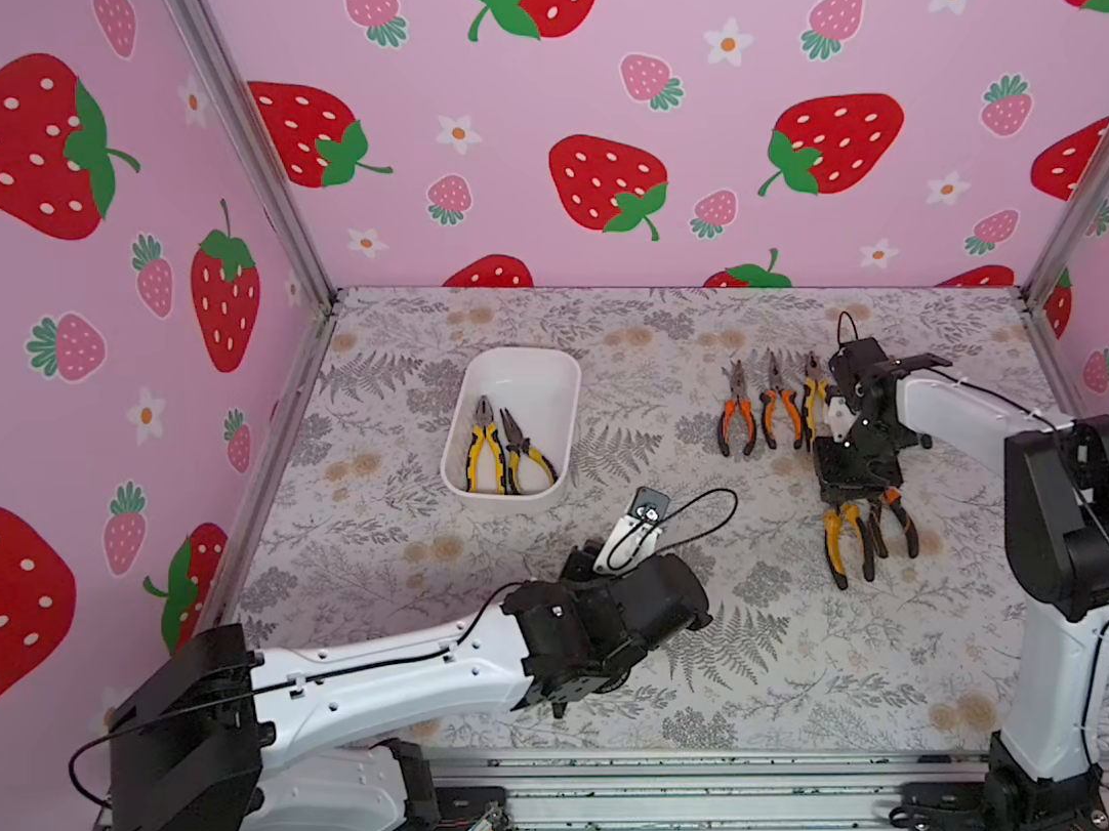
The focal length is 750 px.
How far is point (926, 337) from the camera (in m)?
1.18
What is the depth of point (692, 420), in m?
1.07
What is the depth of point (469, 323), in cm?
119.7
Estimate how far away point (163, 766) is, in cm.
44.1
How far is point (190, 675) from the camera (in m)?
0.44
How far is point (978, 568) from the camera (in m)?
0.93
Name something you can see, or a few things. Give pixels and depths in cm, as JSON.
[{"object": "small yellow diagonal pliers", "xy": [520, 446], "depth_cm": 103.4}, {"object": "orange black pliers in box", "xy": [768, 399], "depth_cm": 108.8}, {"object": "yellow handled pliers in box", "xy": [814, 384], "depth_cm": 109.6}, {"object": "white plastic storage box", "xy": [540, 384], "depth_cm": 109.6}, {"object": "yellow black combination pliers", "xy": [485, 425], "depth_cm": 105.0}]
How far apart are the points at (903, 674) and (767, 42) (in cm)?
78.7
